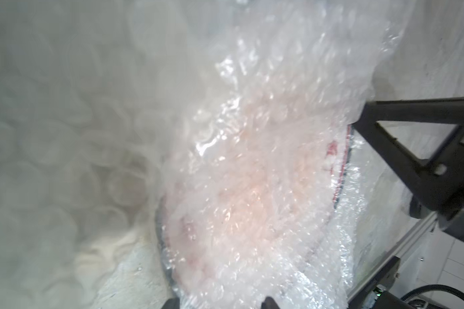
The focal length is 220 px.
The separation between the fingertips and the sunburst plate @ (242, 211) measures 5.0 centimeters.
